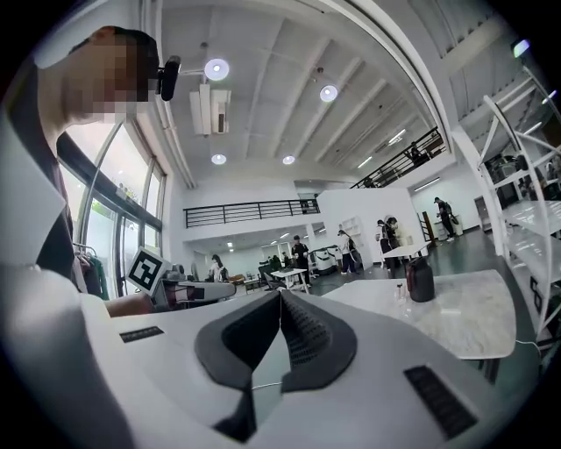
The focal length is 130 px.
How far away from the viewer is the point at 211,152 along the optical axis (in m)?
4.81

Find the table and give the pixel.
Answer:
(465,320)

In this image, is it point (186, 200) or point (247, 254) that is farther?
point (247, 254)

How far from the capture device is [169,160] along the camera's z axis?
3.12 m

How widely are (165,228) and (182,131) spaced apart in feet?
10.82

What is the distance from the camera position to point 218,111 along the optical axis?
2470 mm

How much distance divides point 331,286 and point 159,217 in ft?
17.33

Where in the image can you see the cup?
[420, 279]

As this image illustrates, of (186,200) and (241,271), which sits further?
(241,271)

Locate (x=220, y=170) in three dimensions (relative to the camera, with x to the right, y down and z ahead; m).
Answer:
(-2.780, -2.440, 5.423)

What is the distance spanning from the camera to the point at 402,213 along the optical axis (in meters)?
2.98

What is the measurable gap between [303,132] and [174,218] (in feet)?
20.55

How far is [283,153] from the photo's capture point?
6.36m

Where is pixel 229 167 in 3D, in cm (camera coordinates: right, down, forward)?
(-243.0, -260.8, 558.5)

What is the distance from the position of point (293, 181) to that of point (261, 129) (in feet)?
9.35

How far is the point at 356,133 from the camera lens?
5.40m

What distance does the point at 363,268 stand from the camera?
156.38 inches

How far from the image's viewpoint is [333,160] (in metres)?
7.38
